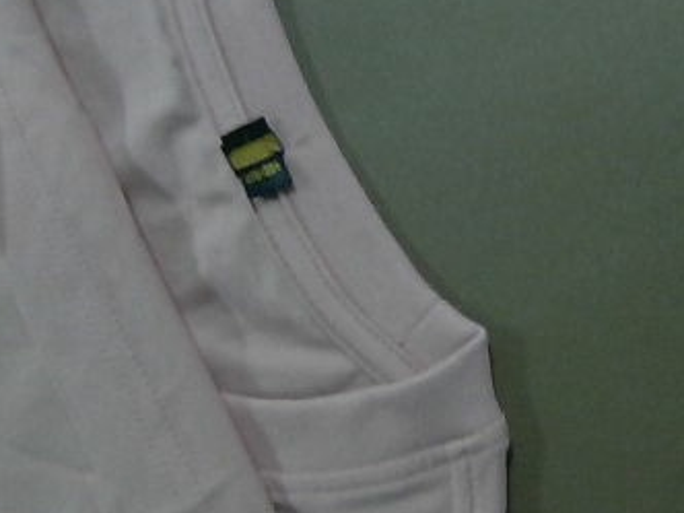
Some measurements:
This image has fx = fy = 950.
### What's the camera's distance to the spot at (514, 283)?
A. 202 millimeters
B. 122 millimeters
A

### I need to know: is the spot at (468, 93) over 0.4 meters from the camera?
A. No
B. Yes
A

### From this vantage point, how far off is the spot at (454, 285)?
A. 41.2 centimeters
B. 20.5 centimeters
B

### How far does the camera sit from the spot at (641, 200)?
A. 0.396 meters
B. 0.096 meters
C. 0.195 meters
C

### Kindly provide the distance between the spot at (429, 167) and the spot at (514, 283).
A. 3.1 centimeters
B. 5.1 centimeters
A

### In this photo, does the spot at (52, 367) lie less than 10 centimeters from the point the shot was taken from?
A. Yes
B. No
B

